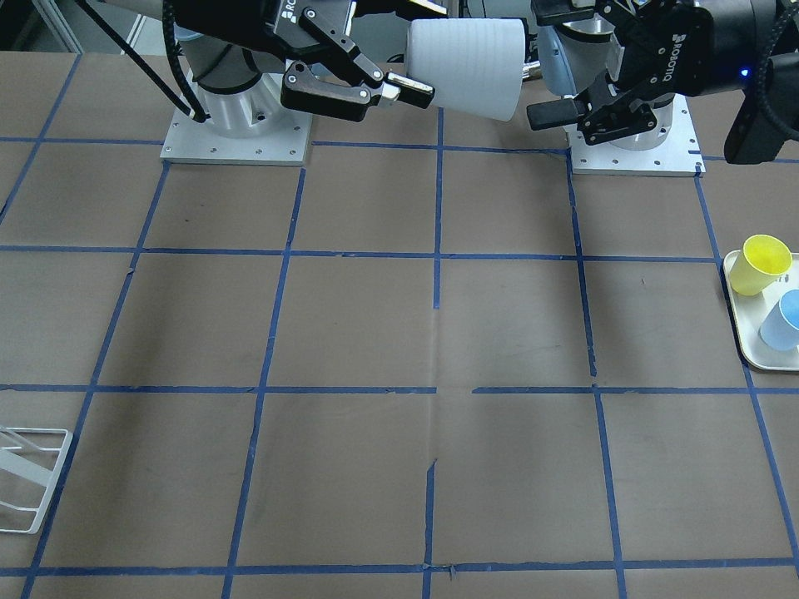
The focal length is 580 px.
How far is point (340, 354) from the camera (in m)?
0.872
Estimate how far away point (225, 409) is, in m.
0.823
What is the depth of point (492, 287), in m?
0.943
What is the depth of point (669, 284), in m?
0.966
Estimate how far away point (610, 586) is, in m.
0.732
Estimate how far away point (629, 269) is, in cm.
97.7
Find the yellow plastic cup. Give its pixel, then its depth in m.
(761, 260), 0.946 m
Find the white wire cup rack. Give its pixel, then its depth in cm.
(44, 457), 77.4 cm
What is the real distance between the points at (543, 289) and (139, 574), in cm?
67.3
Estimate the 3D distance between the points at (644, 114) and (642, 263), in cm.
53.8
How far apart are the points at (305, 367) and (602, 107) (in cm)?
60.1
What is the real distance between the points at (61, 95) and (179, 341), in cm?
62.2
